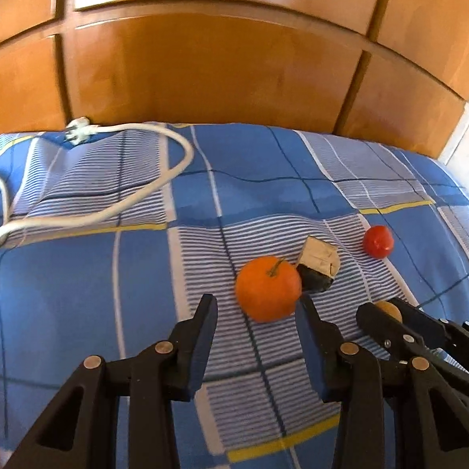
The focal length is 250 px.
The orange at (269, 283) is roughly 3.7 centimeters across.
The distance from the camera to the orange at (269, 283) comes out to 12.7 centimeters.
